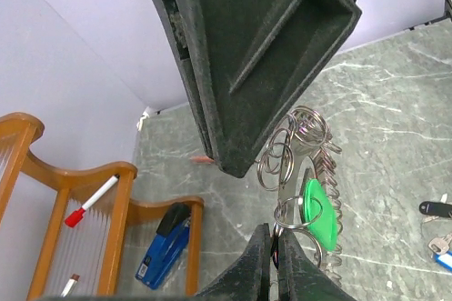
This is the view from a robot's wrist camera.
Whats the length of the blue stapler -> Around 5.9in
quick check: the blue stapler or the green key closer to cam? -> The green key
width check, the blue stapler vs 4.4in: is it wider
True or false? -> False
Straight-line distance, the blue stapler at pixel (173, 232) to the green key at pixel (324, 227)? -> Around 19.8in
